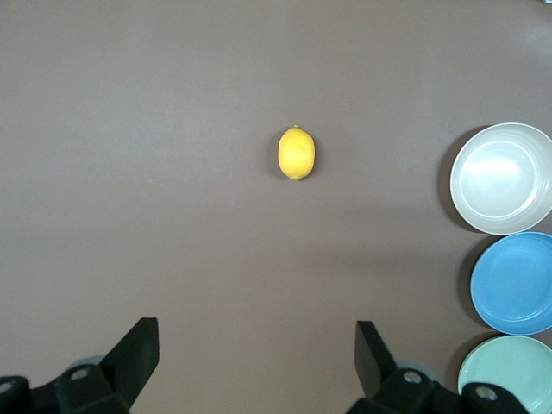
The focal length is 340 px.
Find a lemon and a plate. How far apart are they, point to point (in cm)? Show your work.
Lemon: pixel (296, 148), depth ≈ 55.0 cm
Plate: pixel (501, 174), depth ≈ 59.5 cm
Offset in the image plane ≈ 37.3 cm
Depth offset = 59.5 - 55.0 = 4.5 cm
Total distance = √(offset in the image plane² + depth offset²) = √(37.3² + 4.5²) = 37.6 cm
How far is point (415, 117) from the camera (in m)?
0.595
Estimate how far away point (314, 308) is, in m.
0.640
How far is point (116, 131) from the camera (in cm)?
60.1
